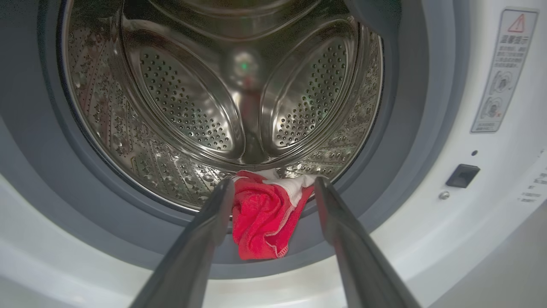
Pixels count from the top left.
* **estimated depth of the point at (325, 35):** 392 millimeters
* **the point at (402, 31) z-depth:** 129 millimeters
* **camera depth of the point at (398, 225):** 188 millimeters
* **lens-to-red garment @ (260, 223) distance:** 210 millimeters
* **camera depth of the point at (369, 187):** 178 millimeters
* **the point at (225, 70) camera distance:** 447 millimeters
